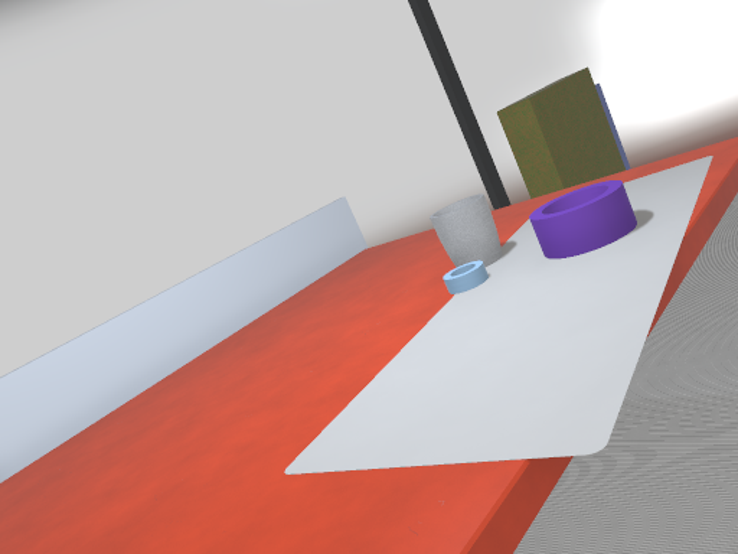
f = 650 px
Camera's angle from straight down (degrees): 80 degrees
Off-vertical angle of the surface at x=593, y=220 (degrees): 0 degrees
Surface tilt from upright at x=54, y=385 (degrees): 0 degrees
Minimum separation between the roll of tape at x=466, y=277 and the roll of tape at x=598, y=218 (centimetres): 6.8 centimeters
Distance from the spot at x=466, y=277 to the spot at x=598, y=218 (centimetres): 15.8 centimeters
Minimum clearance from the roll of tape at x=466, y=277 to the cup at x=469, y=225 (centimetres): 2.1 centimeters
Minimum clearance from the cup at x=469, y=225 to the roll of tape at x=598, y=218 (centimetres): 6.4 centimeters
